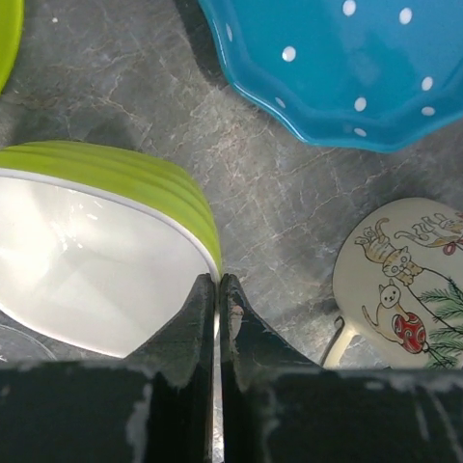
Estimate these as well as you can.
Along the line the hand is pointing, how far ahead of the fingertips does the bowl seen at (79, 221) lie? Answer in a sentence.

The forward offset of the bowl seen at (79, 221) from the gripper's fingertips along the gripper's axis is 3.3 centimetres.

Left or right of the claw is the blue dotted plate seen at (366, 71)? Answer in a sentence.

The side of the gripper that the blue dotted plate seen at (366, 71) is on is the right.

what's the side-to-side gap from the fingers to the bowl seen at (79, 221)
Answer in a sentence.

The TCP must translate sideways to align with the bowl seen at (79, 221), by 5.8 centimetres to the left.

